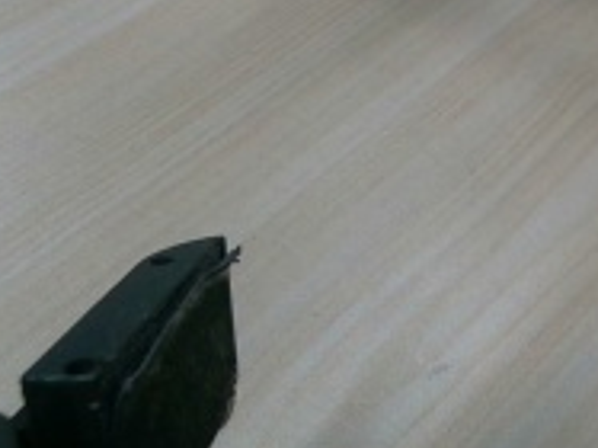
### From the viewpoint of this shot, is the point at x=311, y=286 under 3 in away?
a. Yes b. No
b.

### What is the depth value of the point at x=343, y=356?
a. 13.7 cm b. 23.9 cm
a.

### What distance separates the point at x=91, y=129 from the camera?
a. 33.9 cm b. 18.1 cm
b.

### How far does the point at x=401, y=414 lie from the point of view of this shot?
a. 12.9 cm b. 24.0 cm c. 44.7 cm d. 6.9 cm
a.

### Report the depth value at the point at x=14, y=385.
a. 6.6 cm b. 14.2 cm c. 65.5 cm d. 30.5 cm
b.

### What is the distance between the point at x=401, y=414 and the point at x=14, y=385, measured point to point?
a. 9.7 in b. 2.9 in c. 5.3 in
b.

